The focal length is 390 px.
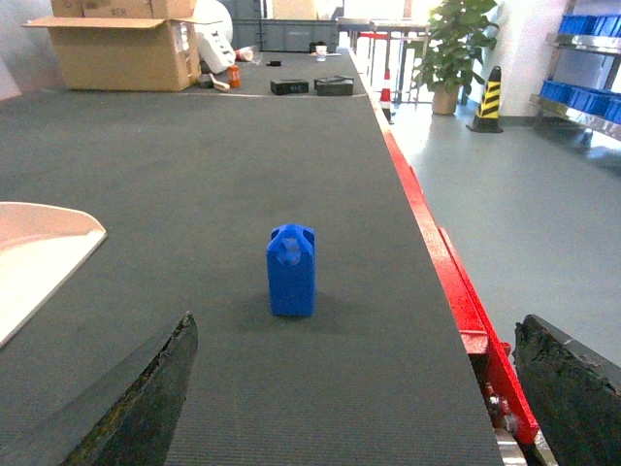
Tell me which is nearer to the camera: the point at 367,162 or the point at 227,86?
the point at 367,162

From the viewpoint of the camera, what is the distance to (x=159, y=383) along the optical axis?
7.8 cm

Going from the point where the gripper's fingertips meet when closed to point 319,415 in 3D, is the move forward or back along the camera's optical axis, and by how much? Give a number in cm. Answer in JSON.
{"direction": "forward", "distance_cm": 21.2}

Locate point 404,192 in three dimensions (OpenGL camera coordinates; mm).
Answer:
(158, 84, -704)

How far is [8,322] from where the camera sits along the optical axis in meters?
0.394

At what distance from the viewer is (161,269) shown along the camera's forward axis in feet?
1.602

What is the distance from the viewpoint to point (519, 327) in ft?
0.363

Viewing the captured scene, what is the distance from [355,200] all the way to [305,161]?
0.221 meters

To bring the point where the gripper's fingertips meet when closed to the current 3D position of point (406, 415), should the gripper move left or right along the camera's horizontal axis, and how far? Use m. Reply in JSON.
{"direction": "right", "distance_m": 0.064}

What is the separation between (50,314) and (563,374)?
0.483 m

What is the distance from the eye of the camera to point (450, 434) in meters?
0.300

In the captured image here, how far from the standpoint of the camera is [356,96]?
1.456 metres

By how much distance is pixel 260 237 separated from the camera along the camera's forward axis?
56.1 cm

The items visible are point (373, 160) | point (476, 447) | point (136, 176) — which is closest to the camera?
point (476, 447)

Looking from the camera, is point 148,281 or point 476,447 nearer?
point 476,447

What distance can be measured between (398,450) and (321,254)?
0.275 m

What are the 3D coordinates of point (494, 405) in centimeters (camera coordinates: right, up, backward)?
(15.2, -14.3, -32.7)

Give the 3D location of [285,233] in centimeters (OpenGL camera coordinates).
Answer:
(-3.1, 0.5, -37.6)

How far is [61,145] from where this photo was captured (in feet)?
3.058

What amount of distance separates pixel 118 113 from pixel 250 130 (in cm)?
48.6

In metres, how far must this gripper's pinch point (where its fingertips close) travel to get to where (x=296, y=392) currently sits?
0.256

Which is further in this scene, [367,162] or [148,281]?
[367,162]

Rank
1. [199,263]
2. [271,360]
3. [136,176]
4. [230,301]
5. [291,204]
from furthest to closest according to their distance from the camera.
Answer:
[136,176]
[291,204]
[199,263]
[230,301]
[271,360]

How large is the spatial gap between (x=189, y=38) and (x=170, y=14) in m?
0.193

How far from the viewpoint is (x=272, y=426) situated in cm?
30.5

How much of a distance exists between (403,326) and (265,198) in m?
0.370

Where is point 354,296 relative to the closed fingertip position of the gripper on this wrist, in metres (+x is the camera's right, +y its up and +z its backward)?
(0.033, -0.043, -0.340)
